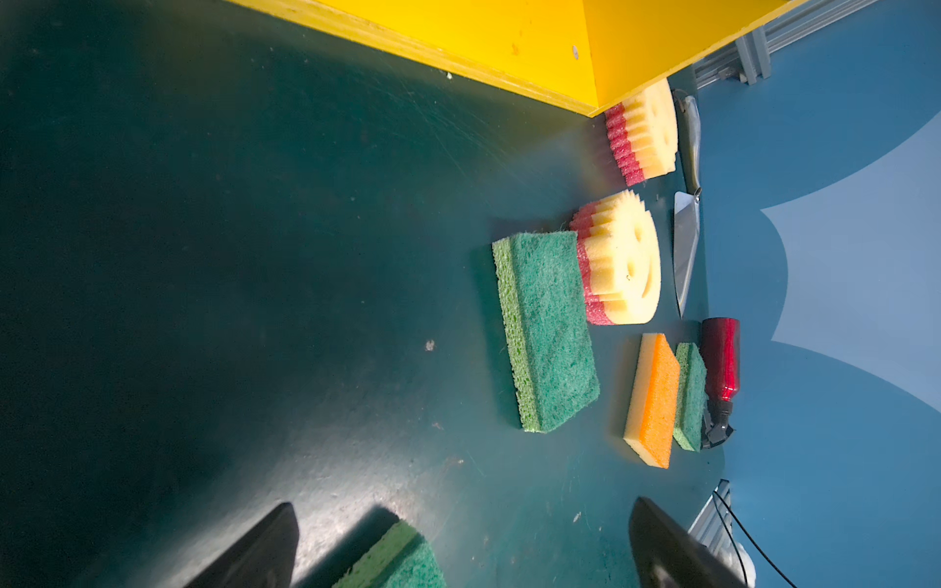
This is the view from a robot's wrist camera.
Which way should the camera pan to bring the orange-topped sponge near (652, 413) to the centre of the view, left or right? right
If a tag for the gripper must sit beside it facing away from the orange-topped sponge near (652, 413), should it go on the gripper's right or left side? left
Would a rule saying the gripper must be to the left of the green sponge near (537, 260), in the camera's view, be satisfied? yes
